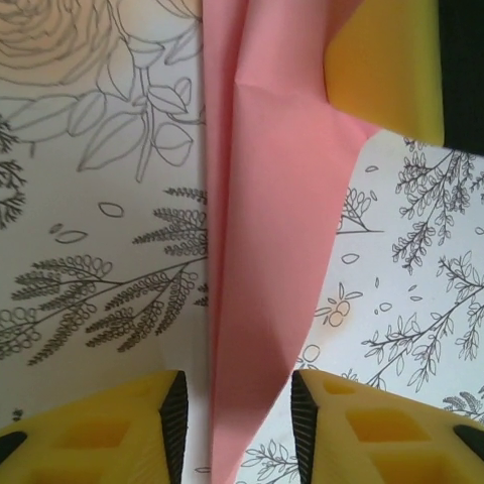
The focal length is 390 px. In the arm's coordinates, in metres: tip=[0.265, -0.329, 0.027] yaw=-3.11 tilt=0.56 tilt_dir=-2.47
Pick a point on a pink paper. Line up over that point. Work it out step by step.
Pink paper: pixel (283, 151)
Where the gripper would land: (222, 369)
Offset right in the picture ≈ 0.018 m
Offset up in the picture ≈ 0.056 m
Picture right, in the arm's axes = (cos(yaw), sin(yaw)) = (cos(-3.11), sin(-3.11)) = (-1.000, -0.032)
Picture up, in the arm's axes = (-sin(yaw), cos(yaw)) = (0.032, -1.000)
Move = offset right · picture right + offset up · picture up = 0.018 · (-1.000, -0.032) + 0.056 · (0.032, -1.000) = (-0.016, -0.057) m
Target = tip + move = (0.265, -0.329) + (-0.016, -0.057) = (0.249, -0.386) m
Distance to move = √((-0.016)² + (-0.057)²) = 0.059 m
Lined up already (within 0.02 m)? 0.059 ≥ 0.02, so no
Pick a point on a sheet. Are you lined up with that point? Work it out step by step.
Sheet: pixel (57, 196)
Where the gripper would land: (222, 369)
Offset right in the picture ≈ -0.037 m
Offset up in the picture ≈ 0.046 m
Picture right, in the arm's axes = (cos(yaw), sin(yaw)) = (cos(-3.11), sin(-3.11)) = (-1.000, -0.032)
Picture up, in the arm's axes = (-sin(yaw), cos(yaw)) = (0.032, -1.000)
Move = offset right · picture right + offset up · picture up = -0.037 · (-1.000, -0.032) + 0.046 · (0.032, -1.000) = (0.038, -0.045) m
Target = tip + move = (0.265, -0.329) + (0.038, -0.045) = (0.303, -0.374) m
Distance to move = √(0.038² + (-0.045)²) = 0.059 m
Lined up (within 0.02 m)? 0.059 ≥ 0.02, so no
